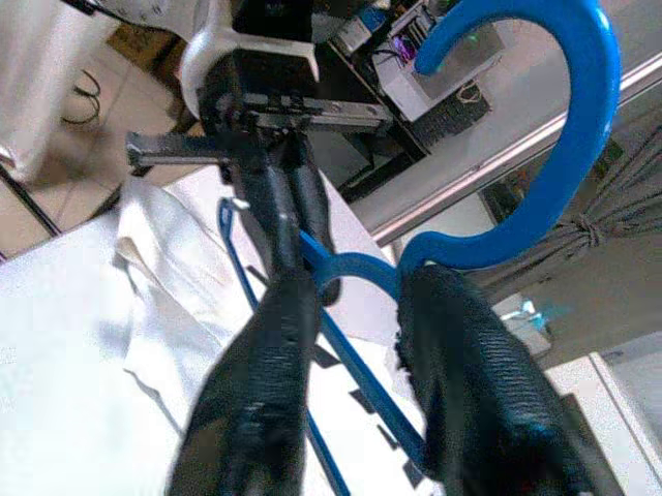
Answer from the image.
Query: Can you tell how far the spot at pixel x=95, y=251 is from the camera? Round it. Use a full sentence.
Result: The camera sees the spot at pixel x=95, y=251 at a depth of 11 inches.
Query: Tell me the distance between the camera and the spot at pixel x=237, y=135. Round it. Use a full sentence.
Result: The spot at pixel x=237, y=135 sits 6 inches from the camera.
Query: Please tell me the depth of the spot at pixel x=385, y=119 as seen from the camera. Round it. Use a full sentence.
Result: Relative to the camera, the spot at pixel x=385, y=119 sits at a depth of 7 inches.
Query: Determine whether the spot at pixel x=271, y=352 or the spot at pixel x=107, y=475 is closer to the camera. Use a full sentence.
Result: From the camera's viewpoint, the closer of the spot at pixel x=271, y=352 and the spot at pixel x=107, y=475 is the spot at pixel x=271, y=352.
